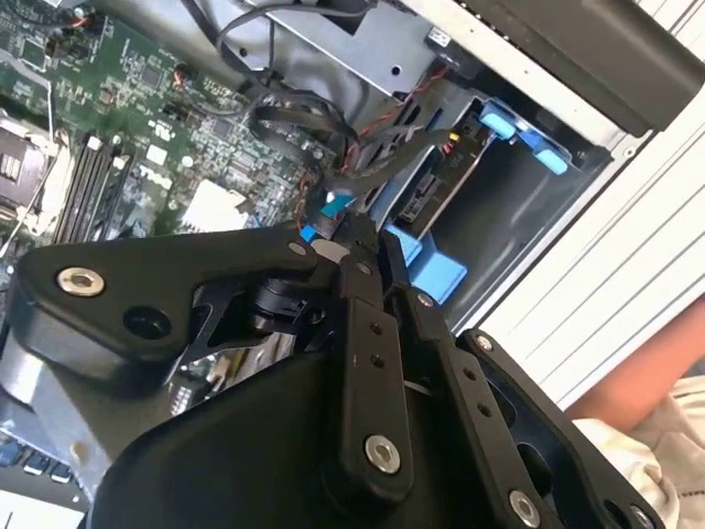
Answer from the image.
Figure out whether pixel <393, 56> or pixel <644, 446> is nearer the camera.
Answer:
Closer: pixel <393, 56>
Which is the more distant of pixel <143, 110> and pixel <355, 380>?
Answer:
I'd go with pixel <143, 110>.
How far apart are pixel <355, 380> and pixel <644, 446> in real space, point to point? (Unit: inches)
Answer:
That's roughly 25.7 inches.
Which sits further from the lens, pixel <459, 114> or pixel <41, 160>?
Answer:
Looks like pixel <41, 160>.
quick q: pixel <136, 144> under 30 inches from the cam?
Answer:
yes
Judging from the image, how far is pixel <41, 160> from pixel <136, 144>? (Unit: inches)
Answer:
I'd say 3.0 inches.
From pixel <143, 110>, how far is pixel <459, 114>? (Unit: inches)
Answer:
About 9.6 inches, straight-line.
